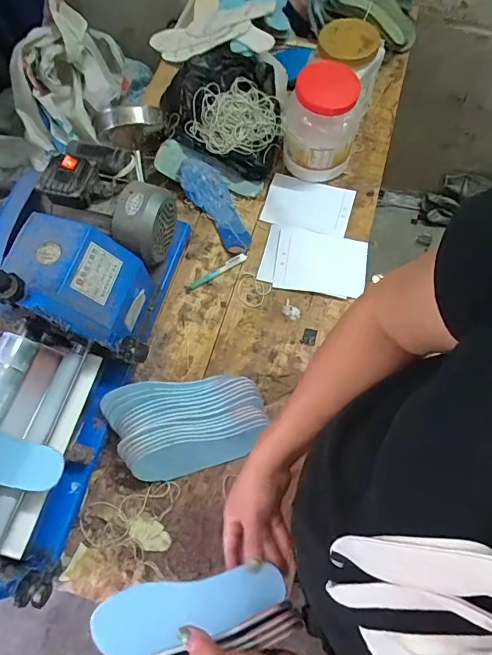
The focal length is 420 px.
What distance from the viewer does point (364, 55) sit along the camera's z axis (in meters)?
0.817

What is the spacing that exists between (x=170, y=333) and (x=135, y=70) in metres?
1.074

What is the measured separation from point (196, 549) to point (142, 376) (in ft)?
0.999

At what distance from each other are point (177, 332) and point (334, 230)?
1.236 feet

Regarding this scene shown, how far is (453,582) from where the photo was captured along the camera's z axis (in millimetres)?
177

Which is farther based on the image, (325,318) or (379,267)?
(379,267)

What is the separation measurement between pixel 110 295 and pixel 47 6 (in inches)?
35.60

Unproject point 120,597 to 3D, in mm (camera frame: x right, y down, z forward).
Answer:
(-148, 316, 488)

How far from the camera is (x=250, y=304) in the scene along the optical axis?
2.657 ft

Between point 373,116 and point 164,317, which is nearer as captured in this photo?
point 164,317

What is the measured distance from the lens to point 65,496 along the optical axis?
64.4 cm

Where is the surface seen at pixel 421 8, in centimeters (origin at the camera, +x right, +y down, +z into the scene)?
(47.4, -86.3, 115.1)

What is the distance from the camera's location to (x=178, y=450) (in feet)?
2.135

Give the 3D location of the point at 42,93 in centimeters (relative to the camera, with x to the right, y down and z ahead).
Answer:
(-53.0, -60.9, 109.0)

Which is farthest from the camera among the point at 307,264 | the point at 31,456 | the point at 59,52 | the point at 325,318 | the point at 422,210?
the point at 422,210

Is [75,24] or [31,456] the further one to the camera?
[75,24]

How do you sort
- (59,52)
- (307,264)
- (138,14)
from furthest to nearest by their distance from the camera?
(138,14)
(59,52)
(307,264)

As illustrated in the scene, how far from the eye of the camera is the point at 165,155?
868 millimetres

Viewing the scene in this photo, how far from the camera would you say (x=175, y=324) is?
2.619 ft

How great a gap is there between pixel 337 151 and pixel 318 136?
0.198 feet

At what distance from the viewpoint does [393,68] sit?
1.015 metres

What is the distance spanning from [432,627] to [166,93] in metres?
1.056

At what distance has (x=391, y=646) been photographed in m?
0.198
